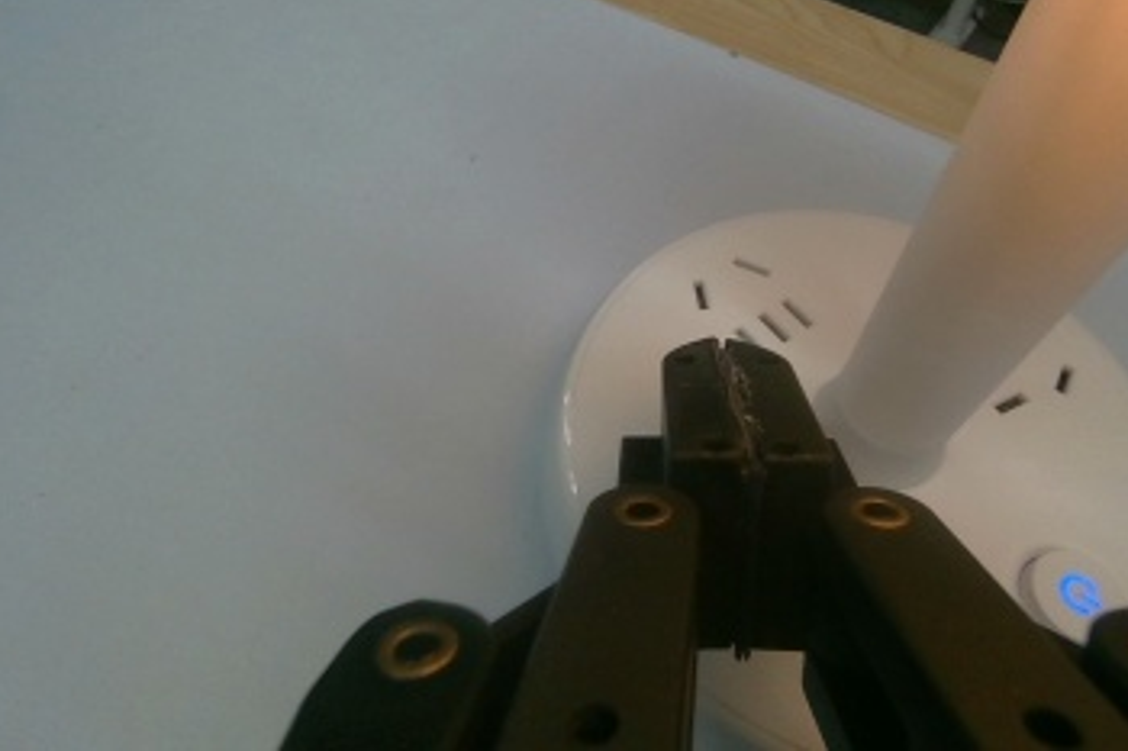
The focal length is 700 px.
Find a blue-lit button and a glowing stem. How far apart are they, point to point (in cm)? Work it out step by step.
Blue-lit button: at (1078, 594), depth ≈ 11.2 cm
Glowing stem: at (1000, 204), depth ≈ 7.6 cm
Difference across the image ≈ 6.3 cm
Depth difference = 11.2 - 7.6 = 3.6 cm
Total distance = √(difference across the image² + depth difference²) = √(6.3² + 3.6²) = 7.3 cm
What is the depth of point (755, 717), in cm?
8.4
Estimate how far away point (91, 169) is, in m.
0.19
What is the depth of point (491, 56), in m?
0.23
